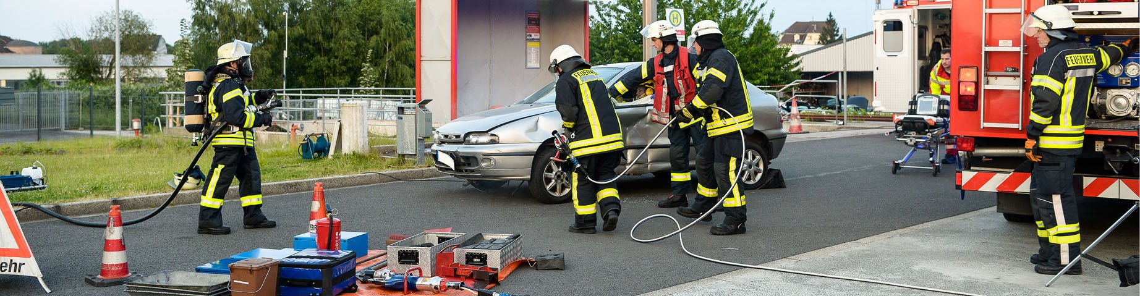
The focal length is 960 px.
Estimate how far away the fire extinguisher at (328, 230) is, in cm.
588.7
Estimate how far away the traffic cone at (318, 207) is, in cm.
701.6
